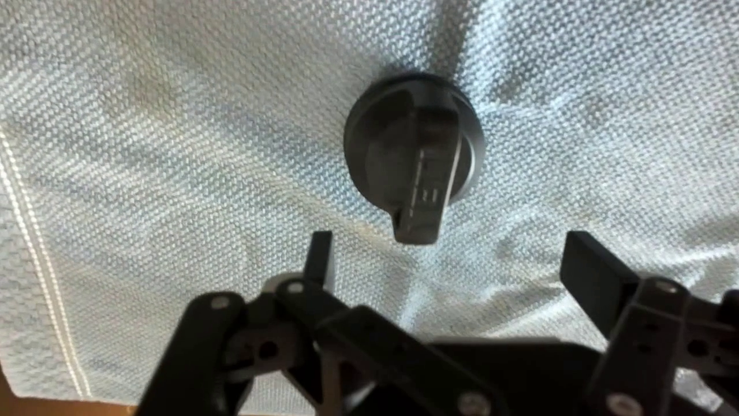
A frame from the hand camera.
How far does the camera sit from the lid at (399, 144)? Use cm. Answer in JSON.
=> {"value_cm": 20}
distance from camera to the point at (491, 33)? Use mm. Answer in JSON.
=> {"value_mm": 235}
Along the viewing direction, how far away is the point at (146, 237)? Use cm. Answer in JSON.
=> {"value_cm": 30}
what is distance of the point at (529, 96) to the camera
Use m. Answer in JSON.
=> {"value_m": 0.25}
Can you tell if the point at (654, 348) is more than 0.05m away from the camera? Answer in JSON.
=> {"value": true}
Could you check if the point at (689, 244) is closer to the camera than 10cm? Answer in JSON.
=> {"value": false}
